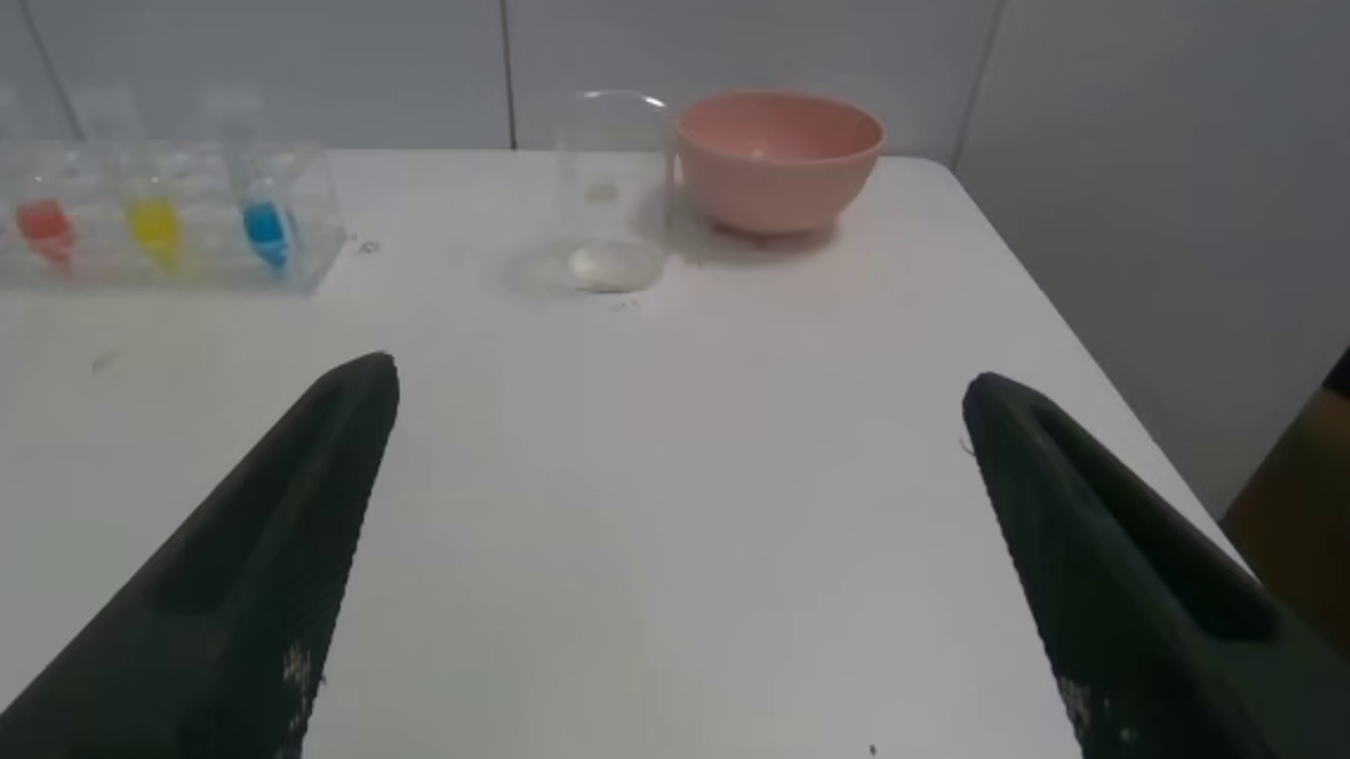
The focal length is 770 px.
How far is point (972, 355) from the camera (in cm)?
45.2
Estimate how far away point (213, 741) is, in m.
0.069
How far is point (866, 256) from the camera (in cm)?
54.4
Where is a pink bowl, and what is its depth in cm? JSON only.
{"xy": [807, 140], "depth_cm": 59.7}
